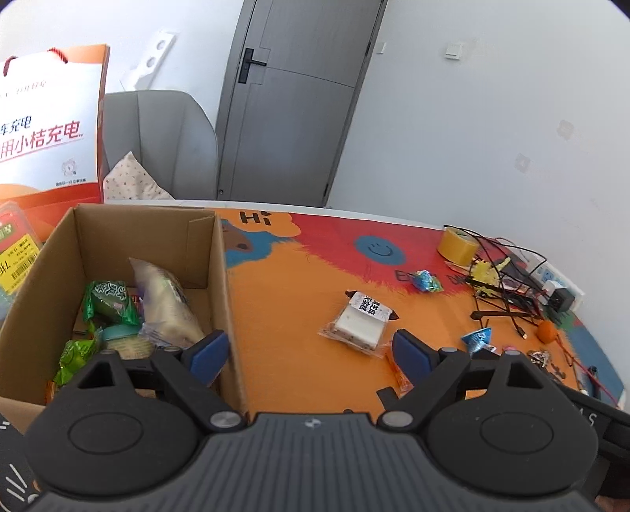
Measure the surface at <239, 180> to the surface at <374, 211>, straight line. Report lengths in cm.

93.8 centimetres

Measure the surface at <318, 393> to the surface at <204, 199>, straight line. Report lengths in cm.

78.8 centimetres

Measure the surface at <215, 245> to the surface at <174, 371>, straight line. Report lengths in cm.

17.4 centimetres

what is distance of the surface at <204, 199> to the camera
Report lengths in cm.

87.7 centimetres

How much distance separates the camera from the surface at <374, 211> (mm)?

1571 millimetres

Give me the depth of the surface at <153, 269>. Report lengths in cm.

24.2 centimetres

